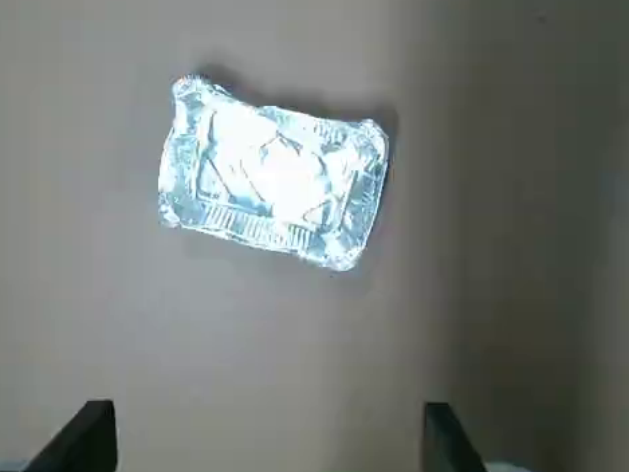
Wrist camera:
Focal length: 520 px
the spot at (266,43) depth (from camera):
53.3 cm
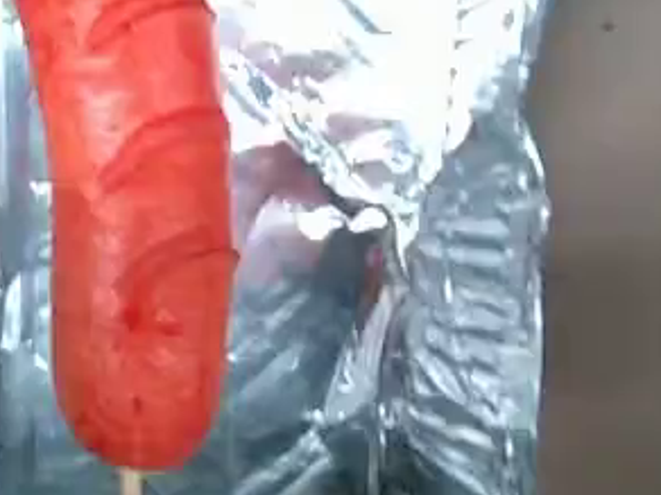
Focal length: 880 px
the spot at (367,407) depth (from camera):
20.8 cm
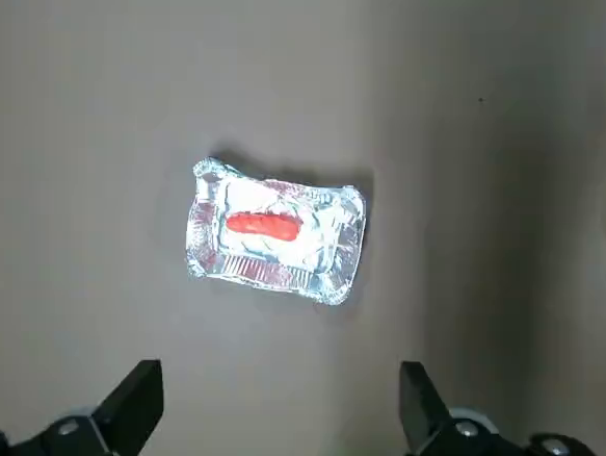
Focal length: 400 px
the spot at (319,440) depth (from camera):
62.2 cm
